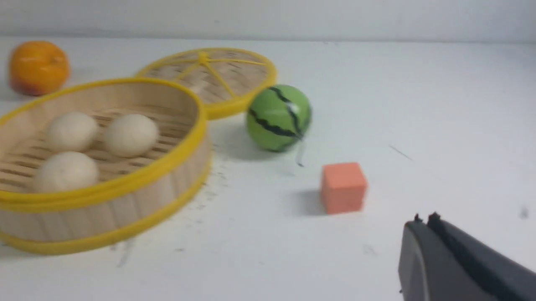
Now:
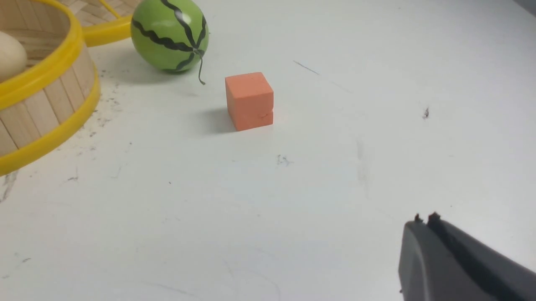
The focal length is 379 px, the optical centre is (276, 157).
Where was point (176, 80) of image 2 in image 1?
[276, 158]
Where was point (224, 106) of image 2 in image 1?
[318, 188]
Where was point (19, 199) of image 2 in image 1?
[138, 264]
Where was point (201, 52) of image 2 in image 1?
[302, 135]
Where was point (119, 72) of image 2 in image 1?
[228, 147]
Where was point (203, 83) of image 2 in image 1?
[301, 166]
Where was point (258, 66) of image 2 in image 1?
[353, 149]
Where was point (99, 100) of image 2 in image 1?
[209, 174]
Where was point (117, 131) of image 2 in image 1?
[222, 206]
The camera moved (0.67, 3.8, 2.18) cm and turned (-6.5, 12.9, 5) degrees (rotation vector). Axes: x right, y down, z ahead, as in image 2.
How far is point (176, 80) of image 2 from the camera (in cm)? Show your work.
Same point in image 1: (276, 158)
Lens distortion: small
Without the rotation = (276, 158) rotated by (6.5, -12.9, -5) degrees = (187, 118)
Parallax in y = 118 - 80 = 38 px
Pixels from centre = 118 - 157 = -39 px
Depth = (focal length · move down - pixels from centre · move ahead) / parallax = (379 · 3.8 - (-39) · 2.18) / 38 = (1440.2 - (-85.02)) / 38 = 1525.22 / 38 = 40.1 cm
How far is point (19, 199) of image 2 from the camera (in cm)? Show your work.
Same point in image 1: (138, 264)
Lens distortion: small
Without the rotation = (138, 264) rotated by (6.5, -12.9, -5) degrees = (46, 244)
Parallax in y = 244 - 199 = 45 px
Pixels from centre = 244 - 157 = 87 px
Depth = (focal length · move down - pixels from centre · move ahead) / parallax = (379 · 3.8 - 87 · 2.18) / 45 = (1440.2 - 189.66) / 45 = 1250.54 / 45 = 27.8 cm
